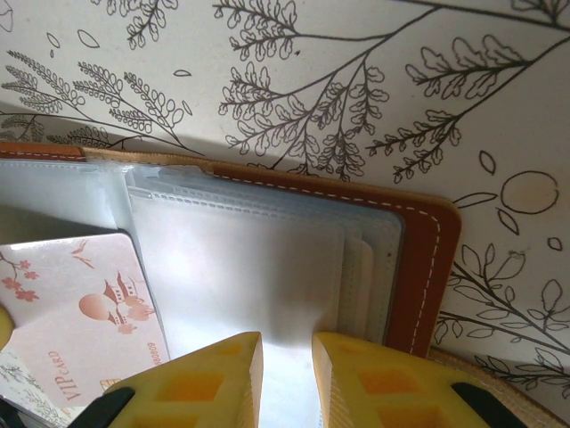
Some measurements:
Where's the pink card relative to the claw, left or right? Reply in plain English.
To reach the pink card, the hand has to go left.
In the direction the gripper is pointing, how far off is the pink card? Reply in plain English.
To be level with the pink card, the gripper must still advance 2.4 cm.
